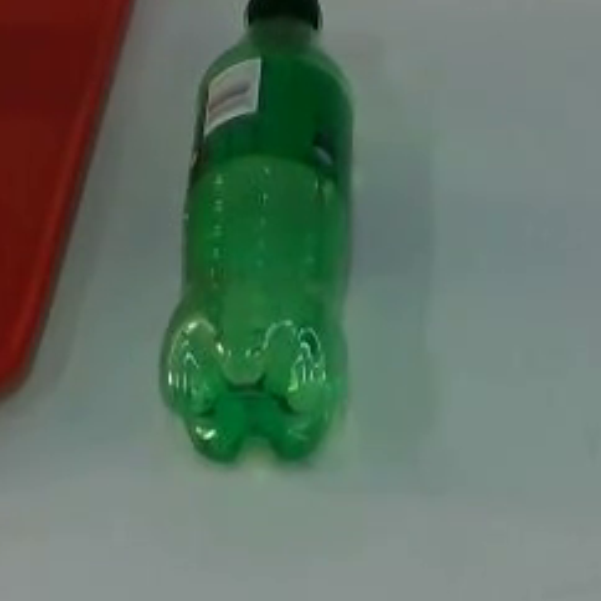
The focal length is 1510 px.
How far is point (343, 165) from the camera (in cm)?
54.9
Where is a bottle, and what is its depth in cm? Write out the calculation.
Location: (252, 358)
Endpoints: (185, 215), (349, 219)
Apparent size = sqrt((349 - 185)^2 + (219 - 215)^2) = 164 px
Real size ≈ 5.7 cm
Depth = focal length * real size / apparent size = 1510 * 5.7 / 164 = 52.5 cm
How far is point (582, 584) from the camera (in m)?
0.471
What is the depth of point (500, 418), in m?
0.518
